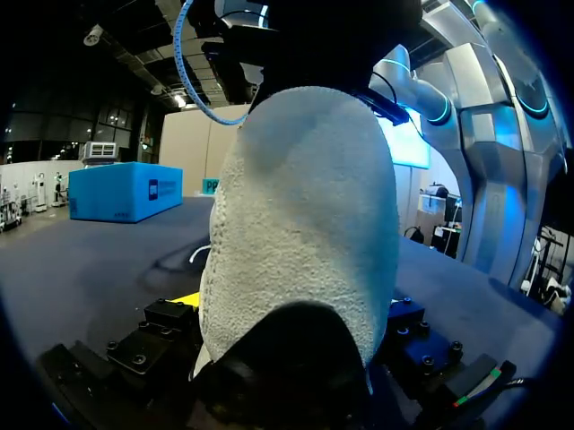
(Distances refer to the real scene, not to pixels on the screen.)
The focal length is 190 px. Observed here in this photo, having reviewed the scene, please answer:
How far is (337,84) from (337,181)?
72 millimetres

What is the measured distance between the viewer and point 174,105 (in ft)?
14.678

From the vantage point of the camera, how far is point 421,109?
0.393 m

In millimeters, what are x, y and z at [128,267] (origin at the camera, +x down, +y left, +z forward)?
(57, 185, 161)

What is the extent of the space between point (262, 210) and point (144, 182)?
0.475m

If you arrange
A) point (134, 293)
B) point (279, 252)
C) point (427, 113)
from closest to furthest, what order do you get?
point (279, 252) < point (134, 293) < point (427, 113)

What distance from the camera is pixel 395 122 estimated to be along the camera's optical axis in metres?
0.104

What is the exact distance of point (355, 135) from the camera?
5.4cm

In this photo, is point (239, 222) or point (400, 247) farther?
point (400, 247)

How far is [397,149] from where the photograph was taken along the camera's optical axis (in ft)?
5.187

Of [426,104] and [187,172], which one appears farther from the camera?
[187,172]

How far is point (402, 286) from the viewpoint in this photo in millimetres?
179

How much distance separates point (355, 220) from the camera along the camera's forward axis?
2.08 inches

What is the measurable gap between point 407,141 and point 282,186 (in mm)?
2067

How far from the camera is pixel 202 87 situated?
4182mm

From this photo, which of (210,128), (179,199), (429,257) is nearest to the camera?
(429,257)

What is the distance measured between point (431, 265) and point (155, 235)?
47.7cm

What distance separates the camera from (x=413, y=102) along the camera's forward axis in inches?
14.52

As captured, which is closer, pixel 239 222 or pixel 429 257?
pixel 239 222

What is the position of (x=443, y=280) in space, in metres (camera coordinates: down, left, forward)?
(0.083, -0.214, 0.180)

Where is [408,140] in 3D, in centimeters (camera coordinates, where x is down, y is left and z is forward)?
(-80.4, -124.5, 150.5)

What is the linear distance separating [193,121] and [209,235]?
8.369ft

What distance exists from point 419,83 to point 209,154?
239.0 centimetres
